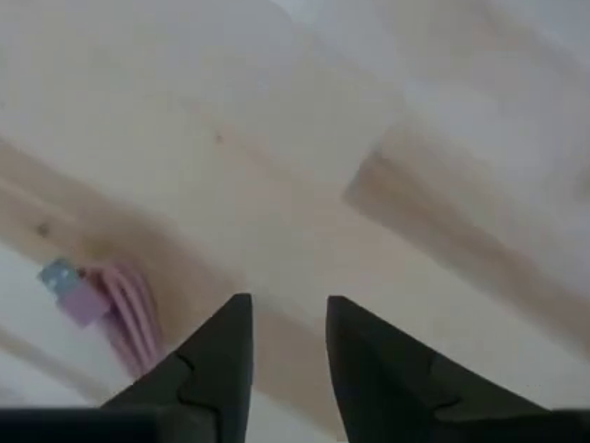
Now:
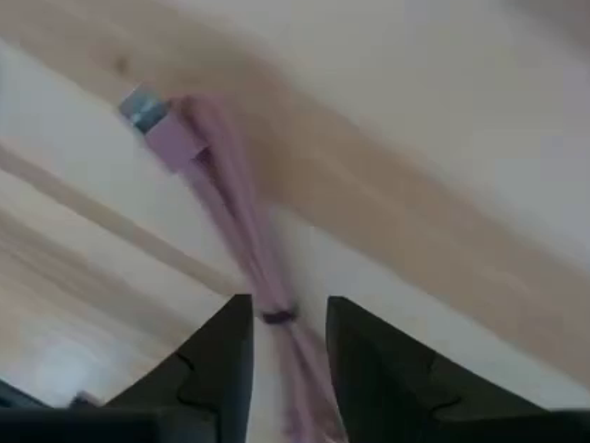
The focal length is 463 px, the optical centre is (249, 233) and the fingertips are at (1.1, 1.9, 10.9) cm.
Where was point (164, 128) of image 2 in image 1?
[78, 292]
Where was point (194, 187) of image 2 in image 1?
[106, 336]
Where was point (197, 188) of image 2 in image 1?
[109, 337]
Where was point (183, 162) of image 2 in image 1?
[95, 317]
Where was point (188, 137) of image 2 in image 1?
[100, 299]
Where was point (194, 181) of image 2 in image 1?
[106, 332]
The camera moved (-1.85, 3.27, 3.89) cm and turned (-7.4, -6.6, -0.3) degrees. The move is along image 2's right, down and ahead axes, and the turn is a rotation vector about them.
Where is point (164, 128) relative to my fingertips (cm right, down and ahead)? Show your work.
Match in image 1: (78, 292)
Lens distortion: small
With the camera's turn undone = (78, 292) rotated by (7.4, 6.6, 0.3) degrees = (137, 230)
Parallax in y = 230 − 128 = 102 px
Pixels from centre = 230 − 233 = -3 px
Depth = (focal length × move down − pixels from centre × move ahead) / parallax = (463 × 3.27 − (-3) × 3.89) / 102 = (1514.01 − (-11.67)) / 102 = 1525.68 / 102 = 15.0 cm
Right of the camera = (x − centre x) × depth / focal length = (164 − 249) × 15.0 / 463 = -2.8 cm
Down from the camera = (y − centre y) × depth / focal length = (128 − 233) × 15.0 / 463 = -3.4 cm
From the fingertips = (right, down, depth) − fingertips = (-2.8, -3.4, 15.0) − (1.1, 1.9, 10.9) = (-3.9, -5.3, 4.1) cm
Between the fingers? no
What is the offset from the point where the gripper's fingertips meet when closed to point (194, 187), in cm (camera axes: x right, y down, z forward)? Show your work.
Match in image 1: (106, 336)
Lens distortion: small
With the camera's turn undone = (106, 336) rotated by (7.4, 6.6, 0.3) degrees = (165, 272)
Parallax in y = 272 − 187 = 85 px
Pixels from centre = 272 − 233 = 39 px
Depth = (focal length × move down − pixels from centre × move ahead) / parallax = (463 × 3.27 − 39 × 3.89) / 85 = (1514.01 − 151.71) / 85 = 1362.3 / 85 = 16.0 cm
Right of the camera = (x − centre x) × depth / focal length = (194 − 249) × 16.0 / 463 = -1.9 cm
Down from the camera = (y − centre y) × depth / focal length = (187 − 233) × 16.0 / 463 = -1.6 cm
From the fingertips = (right, down, depth) − fingertips = (-1.9, -1.6, 16.0) − (1.1, 1.9, 10.9) = (-3.0, -3.5, 5.1) cm
Between the fingers? no
